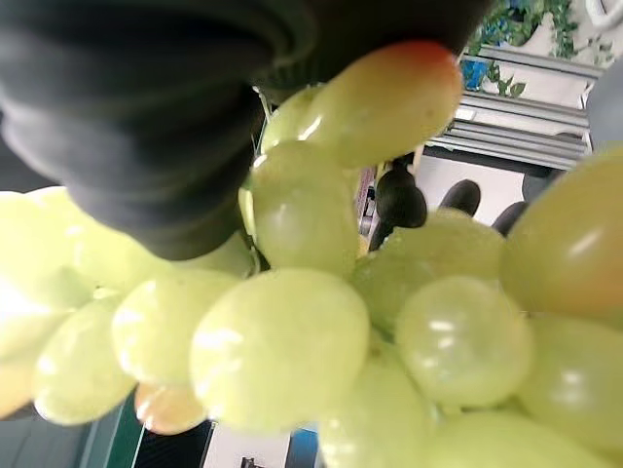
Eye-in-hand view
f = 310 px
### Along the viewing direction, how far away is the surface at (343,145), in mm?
Approx. 66 millimeters.

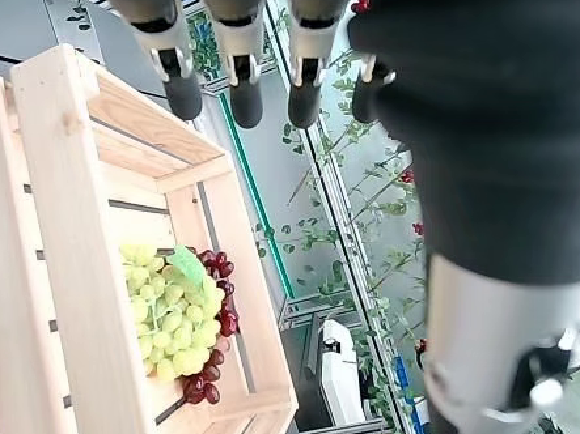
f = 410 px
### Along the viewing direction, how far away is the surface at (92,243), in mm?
Approx. 239 millimeters.

